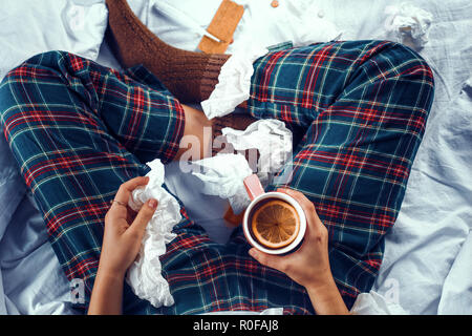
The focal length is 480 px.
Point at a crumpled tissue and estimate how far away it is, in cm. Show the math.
Location: (153, 238)
Endpoints: (152, 305), (157, 159)
Size in pixels = √((157 − 152)² + (305 − 159)²) = 146 px
Physical size ≈ 20.6 cm
Depth = focal length × physical size / size in pixels = 480 × 20.6 / 146 = 67.7 cm
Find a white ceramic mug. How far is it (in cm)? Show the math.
Location: (261, 196)
Endpoints: (247, 177), (292, 250)
Size in pixels = √((292 − 247)² + (250 − 177)²) = 86 px
Physical size ≈ 11.3 cm
Depth = focal length × physical size / size in pixels = 480 × 11.3 / 86 = 63.1 cm
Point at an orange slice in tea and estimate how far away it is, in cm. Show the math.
Location: (275, 224)
Endpoints: (257, 240), (293, 207)
Size in pixels = √((293 − 257)² + (240 − 207)²) = 49 px
Physical size ≈ 6.2 cm
Depth = focal length × physical size / size in pixels = 480 × 6.2 / 49 = 60.7 cm
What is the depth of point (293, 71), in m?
0.782
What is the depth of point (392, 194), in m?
0.742
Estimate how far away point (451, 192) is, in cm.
81.1
